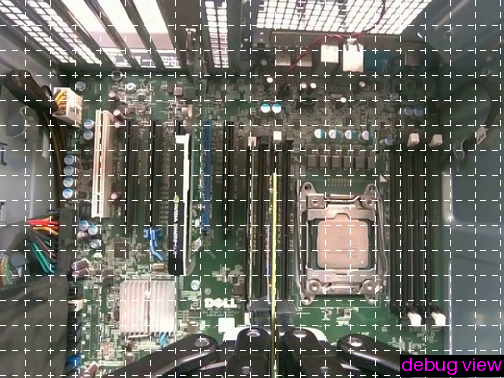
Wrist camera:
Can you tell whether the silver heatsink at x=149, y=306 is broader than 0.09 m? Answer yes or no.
No.

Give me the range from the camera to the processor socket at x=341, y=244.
0.258 m.

